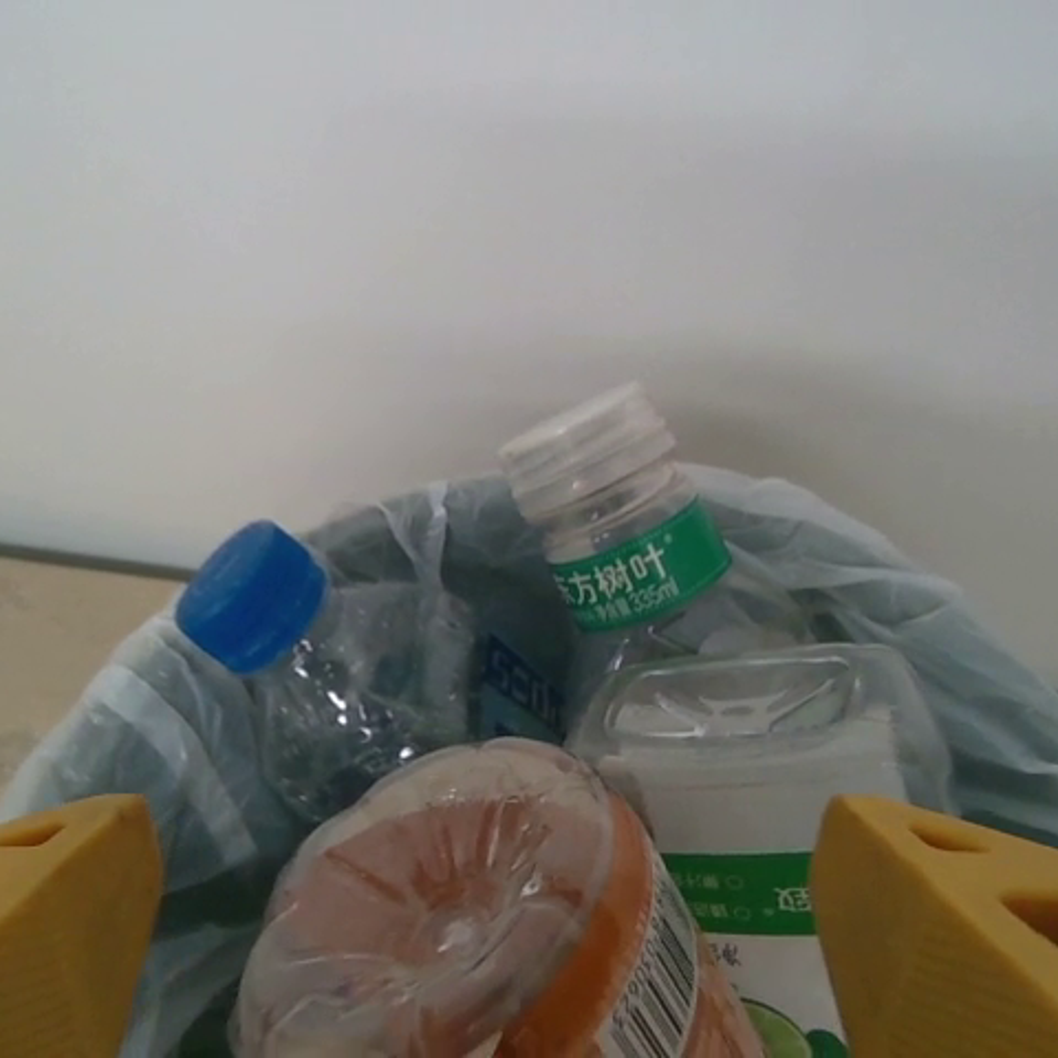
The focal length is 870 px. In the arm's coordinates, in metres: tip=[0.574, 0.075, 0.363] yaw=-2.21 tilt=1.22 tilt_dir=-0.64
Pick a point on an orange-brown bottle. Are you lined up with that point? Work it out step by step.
Orange-brown bottle: pixel (474, 929)
Going straight down, the gripper lands at: (488, 883)
Gap right in the picture ≈ -0.002 m
Gap up in the picture ≈ -0.005 m
Picture right, in the arm's axes = (cos(yaw), sin(yaw)) = (cos(-2.21), sin(-2.21)) = (-0.597, -0.803)
Picture up, in the arm's axes = (-sin(yaw), cos(yaw)) = (0.803, -0.597)
Move = gap right × picture right + gap up × picture up = -0.002 × (-0.597, -0.803) + (-0.005) × (0.803, -0.597) = (-0.003, 0.005) m
Goal = tip + move = (0.574, 0.075) + (-0.003, 0.005) = (0.571, 0.080) m
Distance to move = √((-0.003)² + 0.005²) = 0.006 m
Lined up (within 0.02 m)? 0.006 < 0.02, so yes
